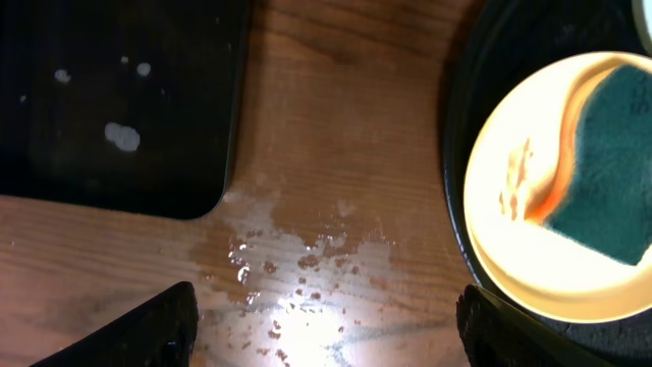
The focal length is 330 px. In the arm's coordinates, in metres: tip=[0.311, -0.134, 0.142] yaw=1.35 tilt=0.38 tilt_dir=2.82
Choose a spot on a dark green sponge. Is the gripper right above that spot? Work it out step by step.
Dark green sponge: at (601, 217)
Spot straight below the gripper: (320, 212)
Error right in the picture: about 0.183 m
Error up in the picture: about 0.004 m
Picture right, in the arm's axes = (cos(yaw), sin(yaw)) = (cos(1.35), sin(1.35)) = (0.219, 0.976)
Picture up, in the arm's axes = (-sin(yaw), cos(yaw)) = (-0.976, 0.219)
Move = error right * picture right + error up * picture up = 0.183 * (0.219, 0.976) + 0.004 * (-0.976, 0.219) = (0.036, 0.179) m
New position = tip + move = (0.311, -0.134) + (0.036, 0.179) = (0.347, 0.045) m
Distance to move = sqrt(0.036^2 + 0.179^2) = 0.183 m
Lined up (within 0.02 m)? 0.183 >= 0.02, so no
